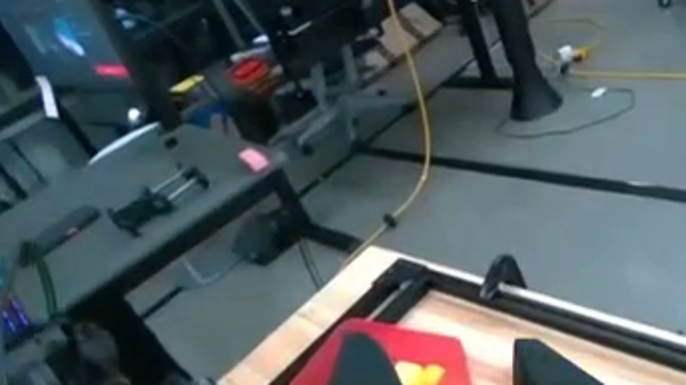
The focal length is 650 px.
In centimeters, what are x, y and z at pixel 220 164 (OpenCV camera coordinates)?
(-20.8, -4.6, 121.4)

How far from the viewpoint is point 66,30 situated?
1.131m

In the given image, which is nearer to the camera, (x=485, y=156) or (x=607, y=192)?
(x=607, y=192)

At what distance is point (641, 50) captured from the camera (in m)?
3.165

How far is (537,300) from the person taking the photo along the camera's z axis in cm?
76.4

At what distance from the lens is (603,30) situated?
3557mm

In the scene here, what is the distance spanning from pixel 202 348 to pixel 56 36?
1648mm

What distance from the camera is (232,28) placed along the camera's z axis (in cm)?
376.4

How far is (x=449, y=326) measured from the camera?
2.655 feet

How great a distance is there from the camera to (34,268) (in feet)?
3.832

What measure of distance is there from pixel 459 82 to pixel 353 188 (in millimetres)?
1042

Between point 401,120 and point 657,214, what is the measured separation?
1798 mm

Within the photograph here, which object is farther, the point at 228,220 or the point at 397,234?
the point at 397,234

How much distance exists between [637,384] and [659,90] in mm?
2513

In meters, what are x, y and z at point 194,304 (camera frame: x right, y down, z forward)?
(-0.621, 0.486, 2.912)

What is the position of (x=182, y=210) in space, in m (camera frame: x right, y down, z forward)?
(-0.254, 0.032, 1.124)

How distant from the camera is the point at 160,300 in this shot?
3069 mm

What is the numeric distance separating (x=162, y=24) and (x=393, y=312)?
326.7 cm

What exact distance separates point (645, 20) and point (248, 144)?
117.94 inches

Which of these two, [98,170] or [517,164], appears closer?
[98,170]

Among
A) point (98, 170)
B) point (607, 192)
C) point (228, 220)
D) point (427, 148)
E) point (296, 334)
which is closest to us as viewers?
point (296, 334)

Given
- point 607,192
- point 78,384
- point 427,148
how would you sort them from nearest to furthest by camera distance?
point 78,384
point 607,192
point 427,148

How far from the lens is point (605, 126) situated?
2711 millimetres
